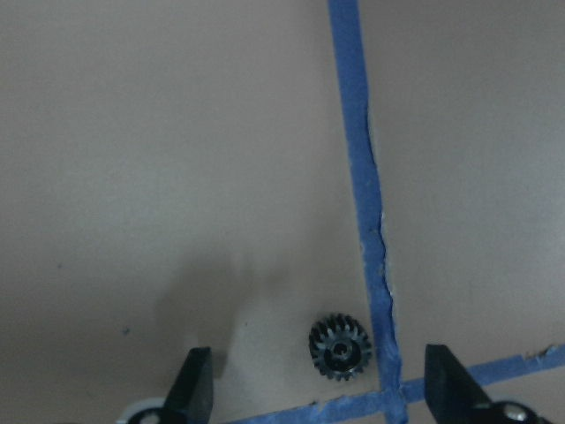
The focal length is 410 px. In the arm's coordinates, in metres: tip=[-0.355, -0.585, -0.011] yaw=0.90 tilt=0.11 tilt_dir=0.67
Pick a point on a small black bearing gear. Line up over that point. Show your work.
Small black bearing gear: at (341, 347)
Going straight down, the gripper lands at: (316, 360)
Gap right in the picture ≈ 0.008 m
Gap up in the picture ≈ 0.010 m
Picture right, in the arm's axes = (cos(yaw), sin(yaw)) = (cos(0.90), sin(0.90)) = (0.622, 0.783)
Picture up, in the arm's axes = (-sin(yaw), cos(yaw)) = (-0.783, 0.622)
Move = gap right · picture right + gap up · picture up = 0.008 · (0.622, 0.783) + 0.010 · (-0.783, 0.622) = (-0.003, 0.012) m
Target = tip + move = (-0.355, -0.585) + (-0.003, 0.012) = (-0.358, -0.573) m
Distance to move = √((-0.003)² + 0.012²) = 0.012 m
Lined up to begin with (within 0.02 m)? 0.012 < 0.02, so yes
